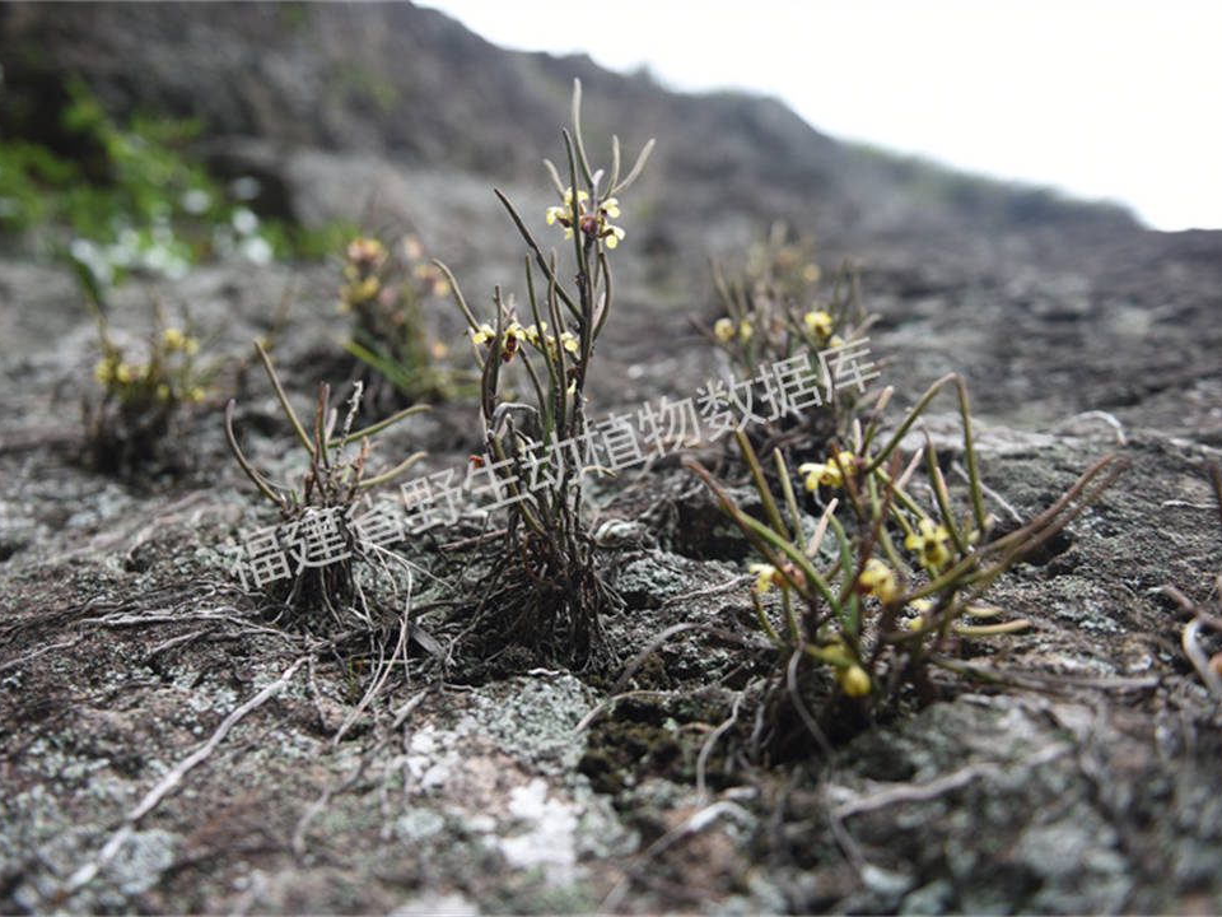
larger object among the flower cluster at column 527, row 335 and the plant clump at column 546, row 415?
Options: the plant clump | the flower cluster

the plant clump

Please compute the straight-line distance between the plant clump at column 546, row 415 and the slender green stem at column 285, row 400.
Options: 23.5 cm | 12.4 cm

12.4 cm

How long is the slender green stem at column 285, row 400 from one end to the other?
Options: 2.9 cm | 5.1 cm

5.1 cm

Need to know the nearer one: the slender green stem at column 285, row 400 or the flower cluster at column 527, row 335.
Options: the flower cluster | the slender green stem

the flower cluster

